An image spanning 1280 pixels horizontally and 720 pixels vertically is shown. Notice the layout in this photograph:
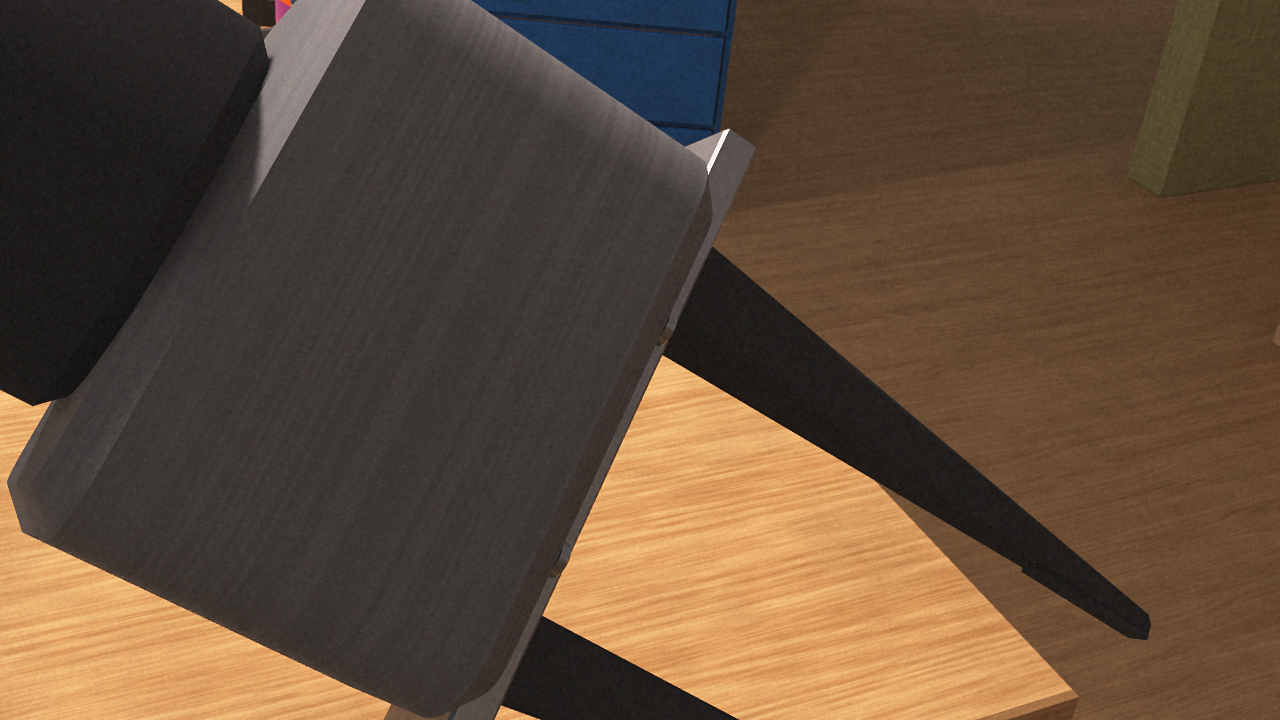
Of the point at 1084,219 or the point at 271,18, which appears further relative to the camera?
the point at 1084,219

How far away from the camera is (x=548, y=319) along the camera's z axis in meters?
0.19

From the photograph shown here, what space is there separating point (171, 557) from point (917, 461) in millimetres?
118

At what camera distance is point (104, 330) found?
0.17m

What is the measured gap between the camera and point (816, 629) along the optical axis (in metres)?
0.47

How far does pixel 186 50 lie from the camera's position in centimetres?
17.2

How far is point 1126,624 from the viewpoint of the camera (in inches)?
10.18

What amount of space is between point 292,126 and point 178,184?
15 millimetres

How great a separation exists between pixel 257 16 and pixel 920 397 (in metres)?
1.57

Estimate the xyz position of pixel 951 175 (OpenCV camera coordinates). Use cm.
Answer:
(61.5, -36.4, 297.1)

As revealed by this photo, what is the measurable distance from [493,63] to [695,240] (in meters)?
0.04

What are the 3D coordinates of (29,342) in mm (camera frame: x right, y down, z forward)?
(-69, -2, 170)

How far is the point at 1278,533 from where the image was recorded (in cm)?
206.0

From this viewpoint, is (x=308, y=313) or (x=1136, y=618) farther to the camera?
(x=1136, y=618)

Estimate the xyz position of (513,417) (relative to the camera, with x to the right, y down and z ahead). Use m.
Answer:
(-0.015, 0.007, 0.184)

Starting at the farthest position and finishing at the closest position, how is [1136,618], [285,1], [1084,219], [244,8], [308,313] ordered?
[1084,219]
[244,8]
[285,1]
[1136,618]
[308,313]

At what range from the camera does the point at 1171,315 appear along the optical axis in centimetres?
256.5

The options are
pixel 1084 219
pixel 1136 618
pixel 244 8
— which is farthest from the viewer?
pixel 1084 219

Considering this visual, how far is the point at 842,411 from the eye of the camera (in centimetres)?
22.9

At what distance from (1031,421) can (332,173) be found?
2158mm

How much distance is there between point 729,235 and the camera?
2659 mm

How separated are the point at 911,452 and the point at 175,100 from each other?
124 mm

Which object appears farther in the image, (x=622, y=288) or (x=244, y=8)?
(x=244, y=8)
